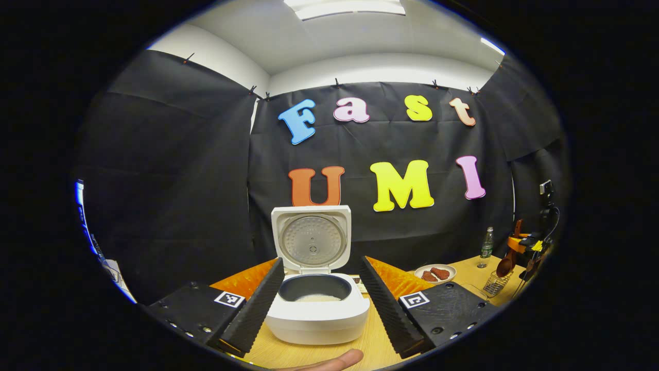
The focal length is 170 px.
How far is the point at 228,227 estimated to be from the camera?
2.336ft

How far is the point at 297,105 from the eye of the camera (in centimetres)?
94.1

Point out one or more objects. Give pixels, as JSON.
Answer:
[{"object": "wire chopstick holder", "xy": [495, 284]}, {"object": "white rice cooker", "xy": [316, 319]}]

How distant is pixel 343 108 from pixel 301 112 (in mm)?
262

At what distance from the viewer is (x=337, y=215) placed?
437 mm

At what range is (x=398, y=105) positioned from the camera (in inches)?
32.07

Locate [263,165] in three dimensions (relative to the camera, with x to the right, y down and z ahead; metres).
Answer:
(-0.380, -0.155, 0.896)

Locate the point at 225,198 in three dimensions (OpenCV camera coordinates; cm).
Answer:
(-52.9, 5.8, 72.2)

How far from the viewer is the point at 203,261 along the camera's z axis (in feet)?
1.740

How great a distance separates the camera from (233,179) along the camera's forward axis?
0.786m

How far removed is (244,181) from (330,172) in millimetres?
491

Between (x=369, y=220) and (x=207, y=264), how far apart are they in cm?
84.9

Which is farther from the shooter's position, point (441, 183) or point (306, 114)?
point (306, 114)

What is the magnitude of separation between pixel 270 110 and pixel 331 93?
1.432 ft

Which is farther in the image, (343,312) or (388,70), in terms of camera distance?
(388,70)

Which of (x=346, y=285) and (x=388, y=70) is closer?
(x=346, y=285)

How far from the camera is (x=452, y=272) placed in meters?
0.447

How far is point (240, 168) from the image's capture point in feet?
2.734
